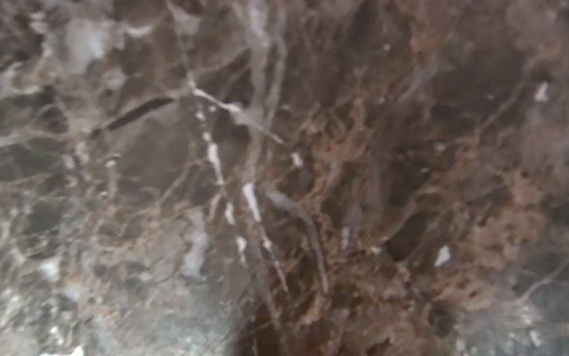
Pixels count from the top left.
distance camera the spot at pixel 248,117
4.0 in.
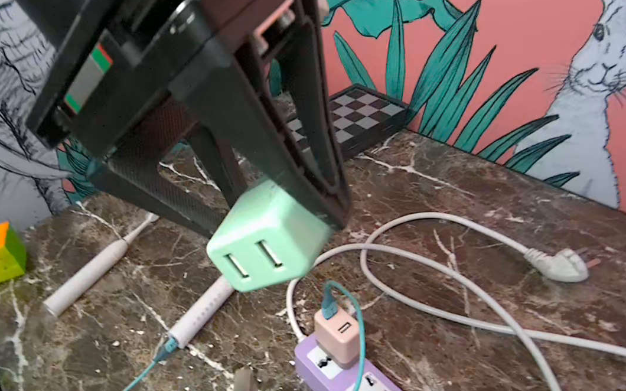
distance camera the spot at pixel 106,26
3.9 in.
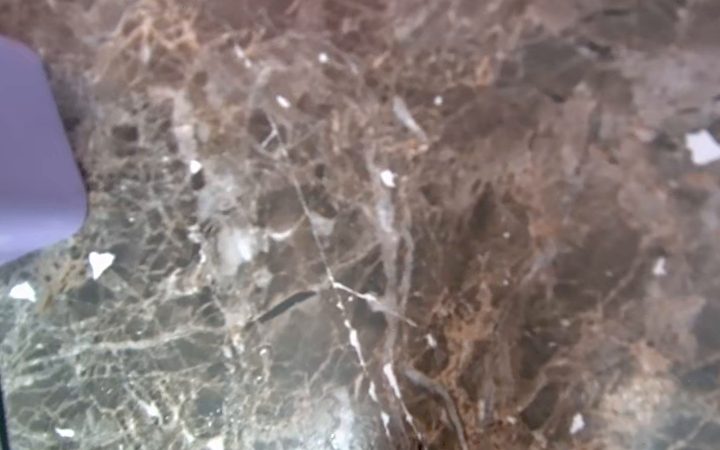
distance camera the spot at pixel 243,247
4.1 in.
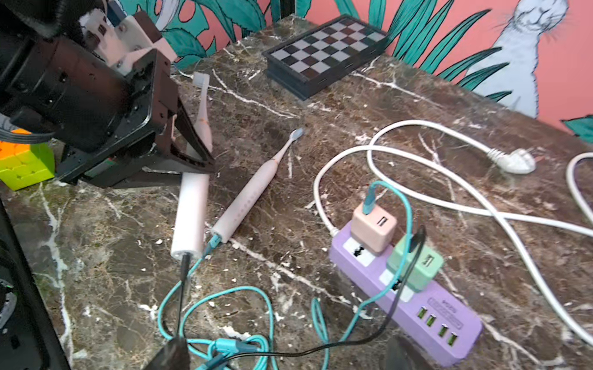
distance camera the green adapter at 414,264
10.8 in.
